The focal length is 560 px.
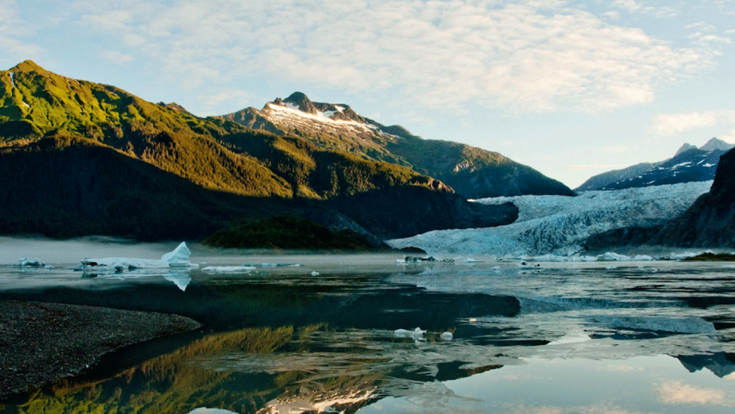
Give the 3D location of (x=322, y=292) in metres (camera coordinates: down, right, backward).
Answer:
(5.26, -2.76, -34.53)

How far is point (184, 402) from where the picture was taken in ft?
37.5

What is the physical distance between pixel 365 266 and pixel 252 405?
67.1 meters

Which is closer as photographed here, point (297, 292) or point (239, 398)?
point (239, 398)

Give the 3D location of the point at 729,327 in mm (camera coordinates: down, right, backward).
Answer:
(3852, 11625, -18047)

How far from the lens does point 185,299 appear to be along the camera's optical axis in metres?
31.1

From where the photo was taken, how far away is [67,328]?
18984mm

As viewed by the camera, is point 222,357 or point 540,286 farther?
point 540,286

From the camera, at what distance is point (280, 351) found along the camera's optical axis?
52.6ft

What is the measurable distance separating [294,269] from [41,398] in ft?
201

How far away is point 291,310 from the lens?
25672 mm

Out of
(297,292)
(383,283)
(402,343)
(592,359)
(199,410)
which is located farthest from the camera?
(383,283)

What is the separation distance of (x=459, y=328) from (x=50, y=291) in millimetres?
27743

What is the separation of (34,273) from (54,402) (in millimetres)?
58123

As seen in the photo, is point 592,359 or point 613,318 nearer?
point 592,359

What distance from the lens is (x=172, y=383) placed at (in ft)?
41.7

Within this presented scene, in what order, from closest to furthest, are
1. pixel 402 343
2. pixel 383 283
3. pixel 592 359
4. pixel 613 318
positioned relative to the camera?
pixel 592 359 → pixel 402 343 → pixel 613 318 → pixel 383 283

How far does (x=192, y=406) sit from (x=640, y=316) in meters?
16.9

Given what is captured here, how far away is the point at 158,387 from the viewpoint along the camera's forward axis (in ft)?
40.6

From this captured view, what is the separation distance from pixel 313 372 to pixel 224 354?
3.51m

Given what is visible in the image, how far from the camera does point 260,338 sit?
18.2 meters

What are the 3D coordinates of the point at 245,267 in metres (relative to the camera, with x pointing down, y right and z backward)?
(8.19, -16.50, -75.94)

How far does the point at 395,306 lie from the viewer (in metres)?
26.1
